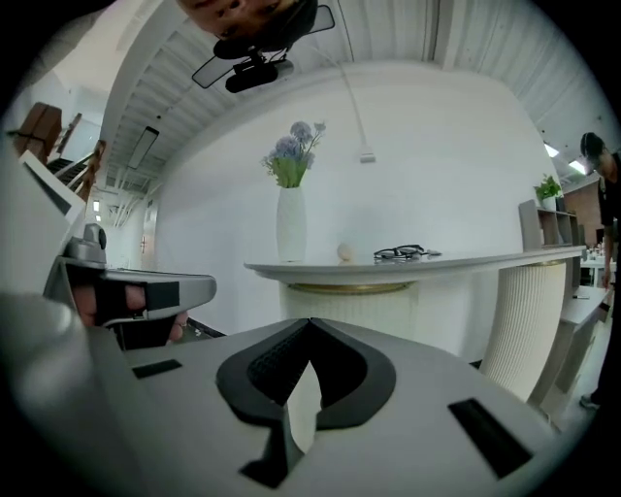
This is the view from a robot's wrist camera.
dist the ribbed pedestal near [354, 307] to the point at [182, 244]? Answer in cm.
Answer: 187.7 centimeters
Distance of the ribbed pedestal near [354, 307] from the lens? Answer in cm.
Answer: 22.3 centimeters
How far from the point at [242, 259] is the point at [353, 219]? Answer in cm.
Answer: 80.6 centimeters
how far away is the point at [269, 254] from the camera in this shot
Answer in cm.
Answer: 92.8 centimeters
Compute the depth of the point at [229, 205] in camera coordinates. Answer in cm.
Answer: 109.0 centimeters
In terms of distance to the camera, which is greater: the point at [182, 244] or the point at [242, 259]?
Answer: the point at [182, 244]
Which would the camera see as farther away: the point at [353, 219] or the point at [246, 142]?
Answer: the point at [246, 142]
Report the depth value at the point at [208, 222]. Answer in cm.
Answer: 117.9 centimeters
